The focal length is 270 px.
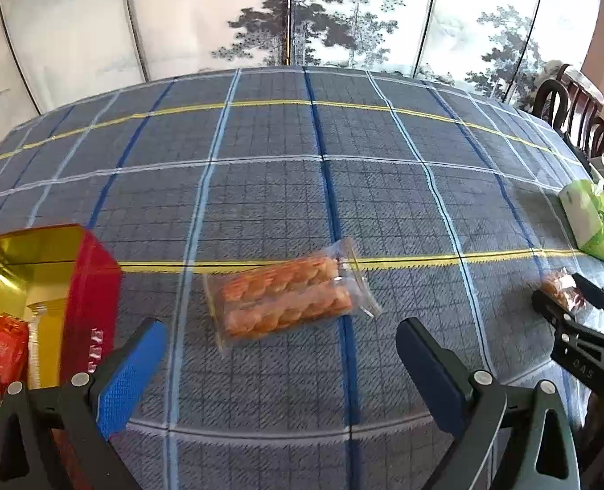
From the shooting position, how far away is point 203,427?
11.9 cm

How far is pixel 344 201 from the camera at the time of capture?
0.695 ft

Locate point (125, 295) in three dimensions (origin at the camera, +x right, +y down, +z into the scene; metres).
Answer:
(-0.119, 0.035, 0.156)

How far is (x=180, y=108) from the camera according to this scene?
0.28m

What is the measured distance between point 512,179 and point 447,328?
234 mm

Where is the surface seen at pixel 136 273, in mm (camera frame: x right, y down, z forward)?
(-115, 20, 166)

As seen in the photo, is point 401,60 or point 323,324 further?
point 401,60

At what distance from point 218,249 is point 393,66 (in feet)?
3.15

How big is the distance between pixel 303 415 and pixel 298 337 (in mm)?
46

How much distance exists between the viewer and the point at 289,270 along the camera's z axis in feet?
0.51

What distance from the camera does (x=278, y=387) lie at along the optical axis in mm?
137

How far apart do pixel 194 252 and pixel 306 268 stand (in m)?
0.08

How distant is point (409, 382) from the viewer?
0.14 meters

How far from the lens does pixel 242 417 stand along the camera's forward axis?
4.95 inches

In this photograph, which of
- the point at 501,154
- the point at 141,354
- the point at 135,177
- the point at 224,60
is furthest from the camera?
the point at 224,60

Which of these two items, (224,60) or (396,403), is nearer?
(396,403)

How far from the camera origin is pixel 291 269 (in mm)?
156

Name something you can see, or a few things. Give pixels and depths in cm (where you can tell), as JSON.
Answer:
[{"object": "tissue pack", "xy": [595, 223]}, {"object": "open red tin", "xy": [96, 277], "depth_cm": 12.9}, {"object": "red packet", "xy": [9, 348]}]
